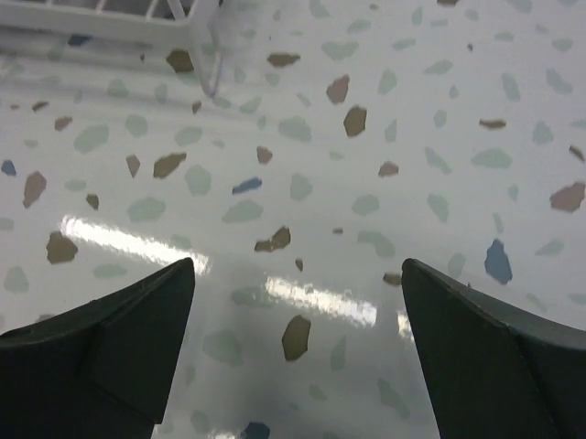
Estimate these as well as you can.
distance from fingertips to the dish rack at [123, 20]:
134mm
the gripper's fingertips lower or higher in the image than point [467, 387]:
higher
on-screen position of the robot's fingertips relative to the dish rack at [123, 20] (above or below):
below
